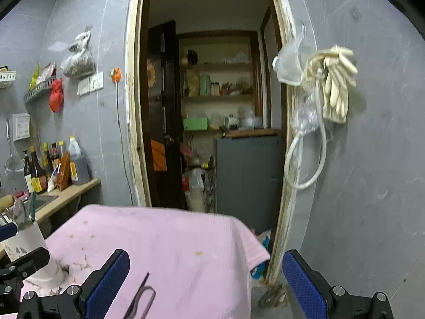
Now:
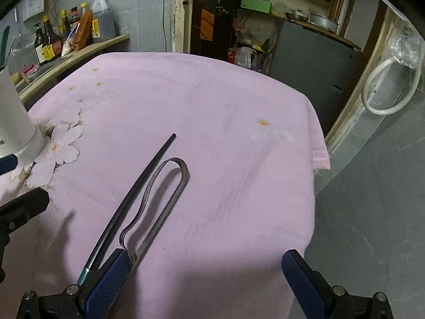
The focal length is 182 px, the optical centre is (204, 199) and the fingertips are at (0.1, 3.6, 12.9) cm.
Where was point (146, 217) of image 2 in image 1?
[138, 314]
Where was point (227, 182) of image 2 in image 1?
[176, 294]
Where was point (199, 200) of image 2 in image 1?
[165, 304]
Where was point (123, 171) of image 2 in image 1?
[123, 295]
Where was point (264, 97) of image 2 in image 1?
[196, 234]
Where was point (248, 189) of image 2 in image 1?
[191, 293]
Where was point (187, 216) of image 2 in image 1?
[157, 312]
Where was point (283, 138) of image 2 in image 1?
[211, 259]
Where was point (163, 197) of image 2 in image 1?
[144, 305]
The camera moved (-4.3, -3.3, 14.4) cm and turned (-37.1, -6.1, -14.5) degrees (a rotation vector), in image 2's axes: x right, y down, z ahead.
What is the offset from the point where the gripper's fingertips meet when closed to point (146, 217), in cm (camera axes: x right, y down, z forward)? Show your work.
Same point in image 1: (138, 314)
Lens distortion: too large to triangulate
Depth: about 13.2 cm
Right of the camera = (x - centre x) * depth / focal length = (146 - 204) * 13.2 / 182 = -4.2 cm
Down from the camera = (y - centre y) * depth / focal length = (217 - 199) * 13.2 / 182 = 1.3 cm
From the fingertips = (right, down, depth) - fingertips = (-4.2, 1.3, 13.2) - (0.1, 3.6, 12.9) = (-4.3, -2.3, 0.3) cm
Is that point where the fingertips would close? no
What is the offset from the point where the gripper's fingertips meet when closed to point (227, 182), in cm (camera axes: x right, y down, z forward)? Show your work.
Same point in image 1: (176, 294)
Lens distortion: too large to triangulate
Depth: about 15.1 cm
Right of the camera = (x - centre x) * depth / focal length = (227 - 204) * 15.1 / 182 = 1.9 cm
Down from the camera = (y - centre y) * depth / focal length = (182 - 199) * 15.1 / 182 = -1.4 cm
From the fingertips = (right, down, depth) - fingertips = (1.9, -1.4, 15.1) - (0.1, 3.6, 12.9) = (1.8, -5.0, 2.2) cm
Is that point where the fingertips would close? no
